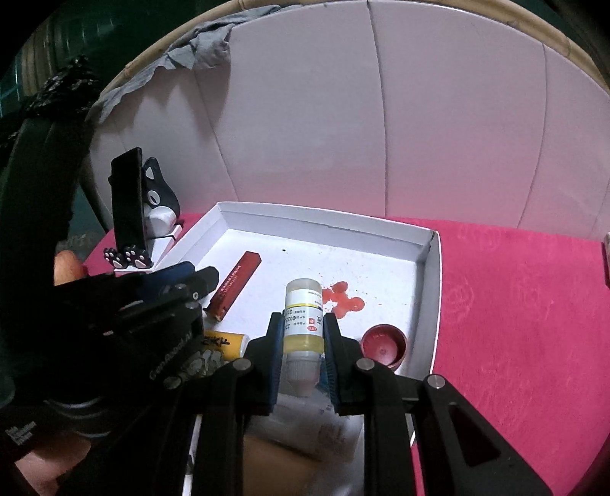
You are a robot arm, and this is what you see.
What's the z-distance of the tray at (429, 274) from the camera? Report lengths in millimeters. Format: JSON Answer: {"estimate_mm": 177}
how far the tray at (429, 274) from pixel (425, 107)
Report lengths in millimeters. Format: JSON Answer: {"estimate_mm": 157}
Could you figure out which of pixel (148, 297) and pixel (483, 283) is farther away? Format: JSON Answer: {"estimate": "pixel (483, 283)"}
From where this photo was taken, how far away is pixel (467, 344)? Report lengths in millimeters. Format: JSON Answer: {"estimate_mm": 143}
distance from camera to pixel (423, 129)? Report lengths in millimeters. Format: JSON Answer: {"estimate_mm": 182}
I'd like the distance from the camera to pixel (261, 192). Report lengths in millimeters. Format: JSON Answer: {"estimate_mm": 290}
Which lies at a shorter distance from the camera: pixel (425, 107) or pixel (369, 376)? Format: JSON Answer: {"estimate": "pixel (369, 376)"}
